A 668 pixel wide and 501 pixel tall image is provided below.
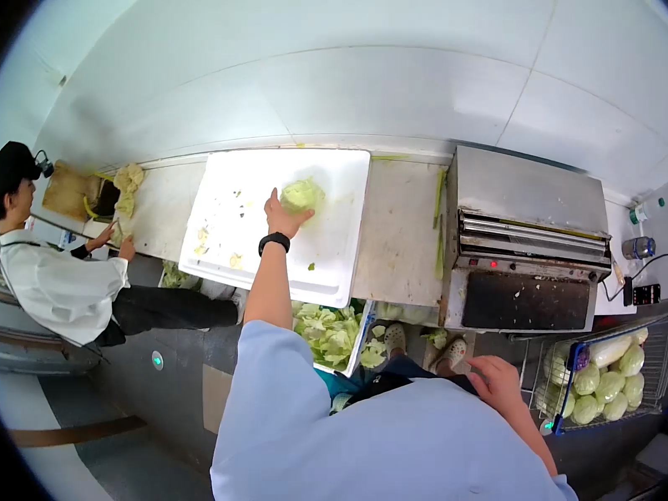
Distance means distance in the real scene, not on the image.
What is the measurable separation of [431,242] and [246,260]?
0.55m

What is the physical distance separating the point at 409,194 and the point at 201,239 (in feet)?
2.27

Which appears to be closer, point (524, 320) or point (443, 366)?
point (524, 320)

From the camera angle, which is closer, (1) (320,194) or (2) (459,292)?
(2) (459,292)

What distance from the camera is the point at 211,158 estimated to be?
833 millimetres

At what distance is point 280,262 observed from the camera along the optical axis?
1.712 ft

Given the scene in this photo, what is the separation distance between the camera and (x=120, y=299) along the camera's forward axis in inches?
28.81

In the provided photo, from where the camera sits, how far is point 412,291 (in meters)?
0.66

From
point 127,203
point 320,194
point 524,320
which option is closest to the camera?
point 524,320

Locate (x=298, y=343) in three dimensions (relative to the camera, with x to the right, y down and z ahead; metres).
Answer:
(-0.053, 0.134, 0.352)

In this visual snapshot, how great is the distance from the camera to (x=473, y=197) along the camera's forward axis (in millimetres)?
506

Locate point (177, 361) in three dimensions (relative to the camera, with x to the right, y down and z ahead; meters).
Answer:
(-1.339, 0.943, 1.738)

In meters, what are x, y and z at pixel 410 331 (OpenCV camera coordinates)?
(0.429, 0.467, 1.369)

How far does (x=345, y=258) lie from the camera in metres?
0.68

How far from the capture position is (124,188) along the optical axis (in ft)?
3.34

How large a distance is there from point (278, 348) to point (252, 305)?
14.3 centimetres

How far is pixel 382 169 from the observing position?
74.6cm

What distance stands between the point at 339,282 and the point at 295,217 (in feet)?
0.67

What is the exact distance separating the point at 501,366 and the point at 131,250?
133.6cm

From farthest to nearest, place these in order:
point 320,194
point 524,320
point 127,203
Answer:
point 127,203 → point 320,194 → point 524,320

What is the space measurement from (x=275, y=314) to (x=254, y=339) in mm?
90

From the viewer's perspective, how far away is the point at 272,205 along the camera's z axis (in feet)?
2.04
